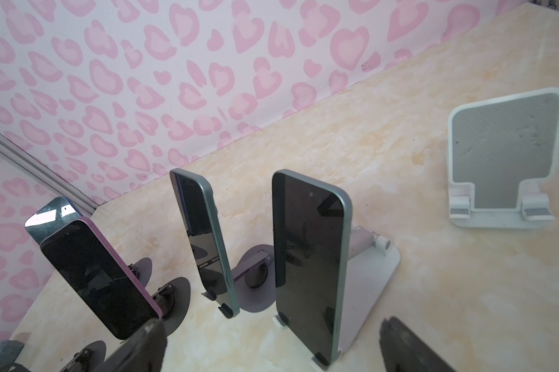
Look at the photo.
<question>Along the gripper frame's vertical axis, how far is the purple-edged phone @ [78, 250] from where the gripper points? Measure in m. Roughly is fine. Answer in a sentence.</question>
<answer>The TCP, moving up or down in the gripper frame to center on the purple-edged phone @ [78, 250], needs to go 0.08 m down.</answer>
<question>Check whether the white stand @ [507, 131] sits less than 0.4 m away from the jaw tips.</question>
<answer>yes</answer>
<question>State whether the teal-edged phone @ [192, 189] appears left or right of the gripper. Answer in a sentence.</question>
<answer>With respect to the fingers, the teal-edged phone @ [192, 189] is located on the left.</answer>
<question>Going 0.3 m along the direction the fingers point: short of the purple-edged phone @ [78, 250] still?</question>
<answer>no</answer>
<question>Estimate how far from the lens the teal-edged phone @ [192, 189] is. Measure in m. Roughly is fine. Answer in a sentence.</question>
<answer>From the lens, the teal-edged phone @ [192, 189] is about 0.21 m away.</answer>
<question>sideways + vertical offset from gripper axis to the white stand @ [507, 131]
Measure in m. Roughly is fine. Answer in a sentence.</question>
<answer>The alignment correction needed for the white stand @ [507, 131] in the gripper's frame is 0.18 m to the right and 0.05 m up.</answer>
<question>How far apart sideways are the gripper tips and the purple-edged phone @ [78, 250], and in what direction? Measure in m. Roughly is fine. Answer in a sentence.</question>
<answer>Seen from the wrist camera, the purple-edged phone @ [78, 250] is offset from the fingertips by 0.21 m to the left.</answer>
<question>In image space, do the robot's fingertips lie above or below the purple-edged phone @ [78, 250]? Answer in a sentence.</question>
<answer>The robot's fingertips appear below the purple-edged phone @ [78, 250] in the camera image.</answer>
